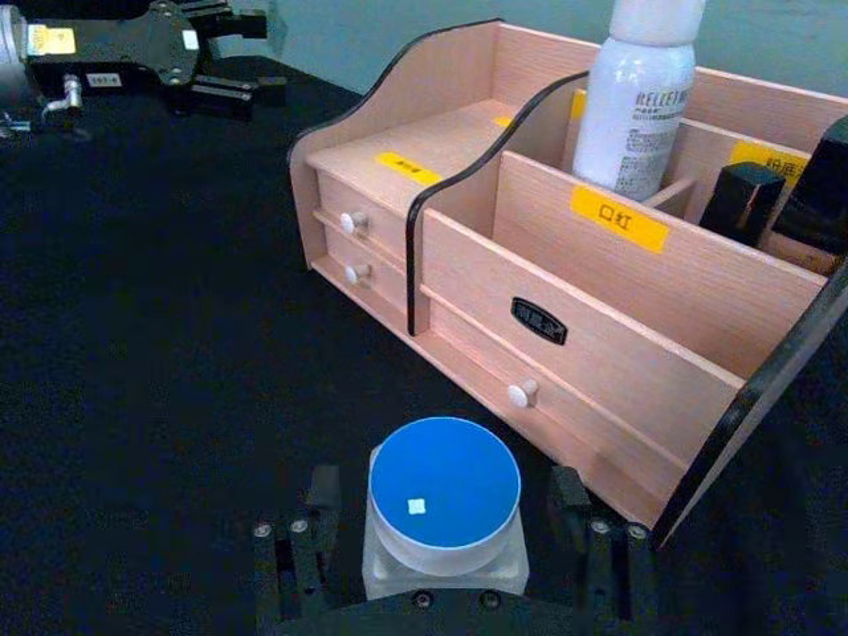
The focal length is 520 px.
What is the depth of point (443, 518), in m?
0.174
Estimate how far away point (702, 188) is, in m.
0.264
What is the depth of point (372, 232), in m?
0.311
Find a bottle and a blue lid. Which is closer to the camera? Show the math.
Bottle: pixel (643, 72), depth ≈ 21.9 cm
Blue lid: pixel (445, 480), depth ≈ 18.4 cm
Comparison: 18.4 < 21.9
Closer to the camera: blue lid
